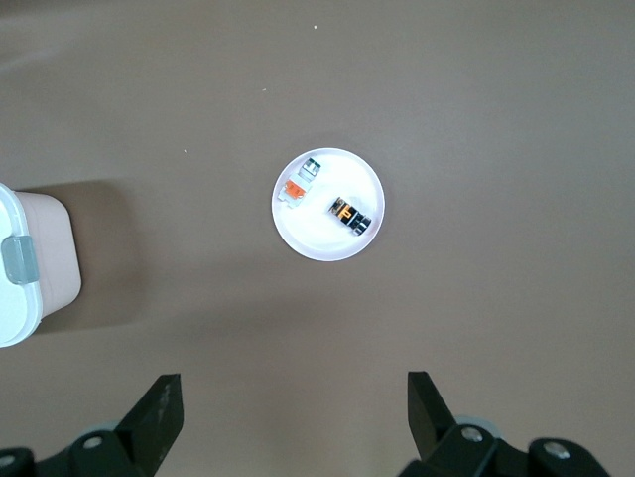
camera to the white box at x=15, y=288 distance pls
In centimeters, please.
52 cm

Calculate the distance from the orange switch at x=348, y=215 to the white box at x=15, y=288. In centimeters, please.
48 cm

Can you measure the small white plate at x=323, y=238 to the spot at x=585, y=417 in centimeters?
56 cm

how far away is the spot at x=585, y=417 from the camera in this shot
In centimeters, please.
67 cm

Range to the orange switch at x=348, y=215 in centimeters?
62 cm

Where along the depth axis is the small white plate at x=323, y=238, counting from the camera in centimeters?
65 cm

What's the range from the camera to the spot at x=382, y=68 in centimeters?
62 cm

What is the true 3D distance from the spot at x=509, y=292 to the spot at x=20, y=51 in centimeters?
92 cm

